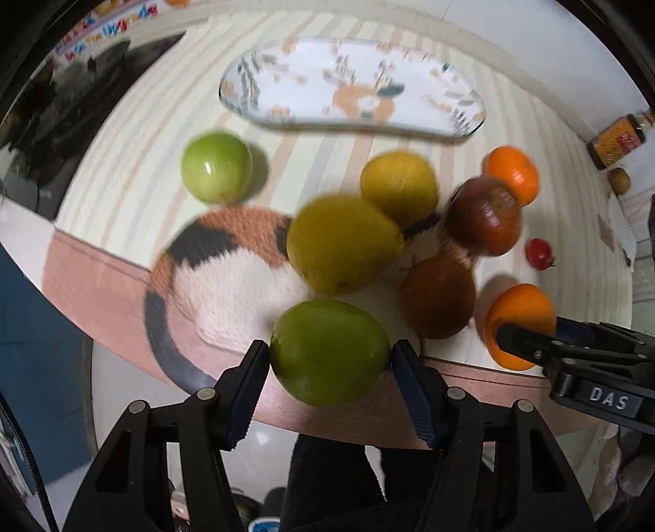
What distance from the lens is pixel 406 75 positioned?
8.34 inches

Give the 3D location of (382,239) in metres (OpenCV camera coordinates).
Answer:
(0.030, -0.022, 0.138)

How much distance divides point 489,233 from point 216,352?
0.723 feet

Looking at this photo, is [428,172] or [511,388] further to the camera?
[511,388]

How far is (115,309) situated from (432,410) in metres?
0.26

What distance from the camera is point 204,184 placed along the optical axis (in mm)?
151

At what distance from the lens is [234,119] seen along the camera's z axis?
0.670 ft

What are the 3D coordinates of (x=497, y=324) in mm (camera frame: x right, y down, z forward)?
(102, 28, 126)

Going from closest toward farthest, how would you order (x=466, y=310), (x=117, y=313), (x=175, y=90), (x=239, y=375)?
1. (x=239, y=375)
2. (x=466, y=310)
3. (x=117, y=313)
4. (x=175, y=90)

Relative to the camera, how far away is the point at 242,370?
0.279 feet

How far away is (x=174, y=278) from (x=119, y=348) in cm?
9.7

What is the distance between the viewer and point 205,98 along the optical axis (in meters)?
0.21

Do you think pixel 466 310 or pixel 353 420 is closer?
pixel 466 310

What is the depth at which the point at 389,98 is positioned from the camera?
0.21 metres

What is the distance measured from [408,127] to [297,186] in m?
0.12

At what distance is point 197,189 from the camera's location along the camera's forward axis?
152 millimetres

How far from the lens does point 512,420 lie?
2.21 inches

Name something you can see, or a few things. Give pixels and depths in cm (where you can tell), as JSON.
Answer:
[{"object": "patterned oval plate", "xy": [352, 86], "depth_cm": 20.9}, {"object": "knitted cat mat", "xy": [228, 269], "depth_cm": 18.7}, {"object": "brown fruit", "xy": [438, 296], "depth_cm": 14.5}, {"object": "green fruit", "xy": [329, 350], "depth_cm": 9.9}, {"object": "brown bottle", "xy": [618, 140]}]
